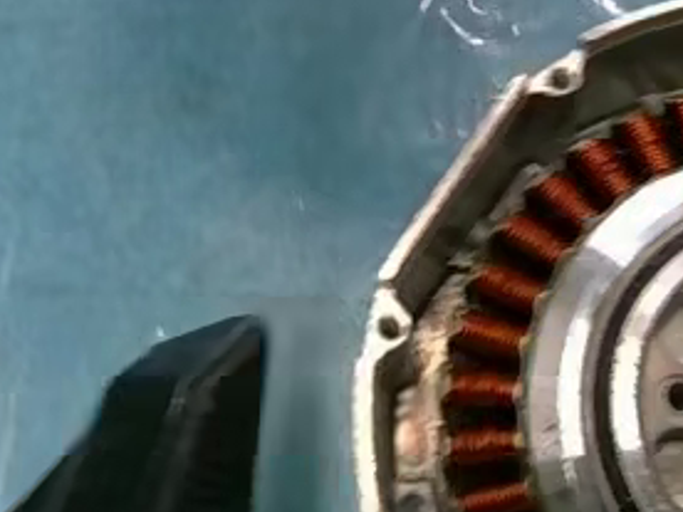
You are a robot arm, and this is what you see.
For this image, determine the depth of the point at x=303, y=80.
15 centimeters

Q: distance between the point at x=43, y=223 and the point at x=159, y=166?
2 centimeters

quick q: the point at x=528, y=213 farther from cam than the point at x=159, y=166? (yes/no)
No

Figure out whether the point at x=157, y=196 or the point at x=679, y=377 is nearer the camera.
The point at x=679, y=377

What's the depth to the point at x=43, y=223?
15 centimeters

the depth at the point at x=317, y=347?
14 centimeters

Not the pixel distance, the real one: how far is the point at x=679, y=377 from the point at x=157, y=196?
8 centimeters

